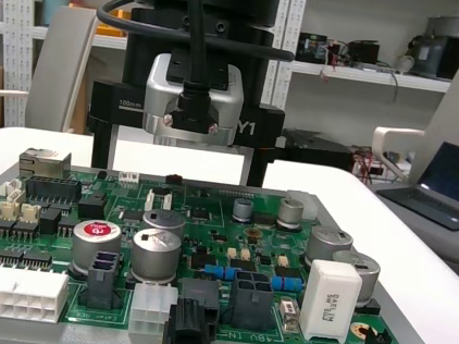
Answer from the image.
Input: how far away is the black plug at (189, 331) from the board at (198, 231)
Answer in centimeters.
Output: The real-world distance between the board at (198, 231) and the black plug at (189, 331) is approximately 9.9 cm.
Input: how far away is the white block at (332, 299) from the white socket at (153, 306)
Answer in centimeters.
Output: The real-world distance between the white socket at (153, 306) and the white block at (332, 299) is approximately 5.7 cm.
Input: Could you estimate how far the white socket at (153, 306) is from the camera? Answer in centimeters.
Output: The white socket at (153, 306) appears at a camera distance of 13.5 cm.
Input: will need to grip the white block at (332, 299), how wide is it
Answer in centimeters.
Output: The real width of the white block at (332, 299) is roughly 1.7 cm.
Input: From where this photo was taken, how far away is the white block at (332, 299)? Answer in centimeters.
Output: The white block at (332, 299) lies at roughly 13.7 cm from the camera.
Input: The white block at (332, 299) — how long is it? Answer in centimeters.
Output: The length of the white block at (332, 299) is about 2.6 cm.
